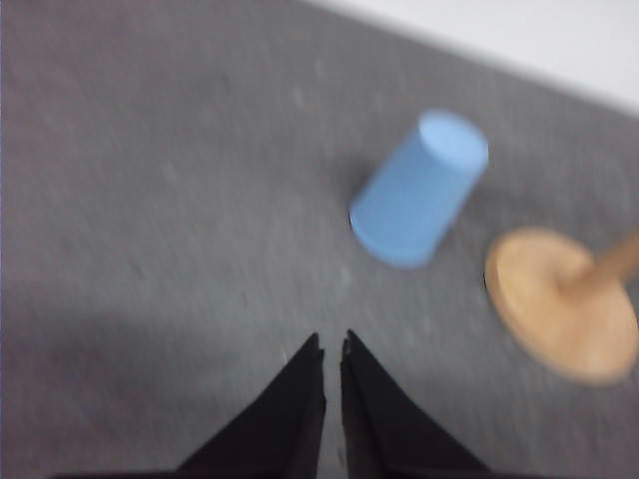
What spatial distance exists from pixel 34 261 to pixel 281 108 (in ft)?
0.896

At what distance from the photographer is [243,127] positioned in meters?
0.439

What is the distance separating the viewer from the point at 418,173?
1.104 ft

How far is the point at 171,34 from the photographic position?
495mm

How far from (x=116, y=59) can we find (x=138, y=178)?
0.157 meters

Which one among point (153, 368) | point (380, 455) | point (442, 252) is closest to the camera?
point (380, 455)

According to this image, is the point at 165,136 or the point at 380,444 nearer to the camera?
the point at 380,444

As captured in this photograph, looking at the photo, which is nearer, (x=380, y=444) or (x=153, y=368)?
(x=380, y=444)

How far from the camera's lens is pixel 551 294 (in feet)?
1.350

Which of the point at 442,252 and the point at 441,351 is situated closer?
the point at 441,351

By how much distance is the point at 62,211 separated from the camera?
0.325 m

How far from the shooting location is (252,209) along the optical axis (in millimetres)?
381

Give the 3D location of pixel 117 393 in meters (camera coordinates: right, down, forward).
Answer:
(-0.124, 0.089, 0.263)

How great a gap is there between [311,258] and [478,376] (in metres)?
0.159

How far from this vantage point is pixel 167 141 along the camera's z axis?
15.62 inches

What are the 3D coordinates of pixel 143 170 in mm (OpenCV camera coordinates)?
(-153, -56, 369)

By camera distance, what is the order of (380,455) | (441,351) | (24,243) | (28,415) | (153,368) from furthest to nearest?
(441,351) > (24,243) > (153,368) > (28,415) > (380,455)

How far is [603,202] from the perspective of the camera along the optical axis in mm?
562

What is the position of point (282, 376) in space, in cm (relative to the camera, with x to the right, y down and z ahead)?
(-1.1, 3.1, 10.1)

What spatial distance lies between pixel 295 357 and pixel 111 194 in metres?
0.291

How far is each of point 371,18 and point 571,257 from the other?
0.451 m

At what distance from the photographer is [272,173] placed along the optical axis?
1.357ft

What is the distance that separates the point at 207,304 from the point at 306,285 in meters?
0.076
